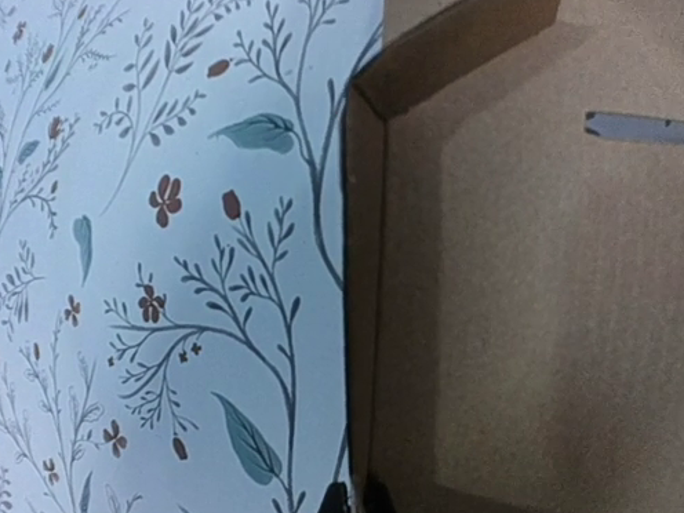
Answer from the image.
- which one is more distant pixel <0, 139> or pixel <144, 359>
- pixel <0, 139>
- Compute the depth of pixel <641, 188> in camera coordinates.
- 8.4 cm
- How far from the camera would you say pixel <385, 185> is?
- 11.1 cm
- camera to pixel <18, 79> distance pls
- 21.5 cm
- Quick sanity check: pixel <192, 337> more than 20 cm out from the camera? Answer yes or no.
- no
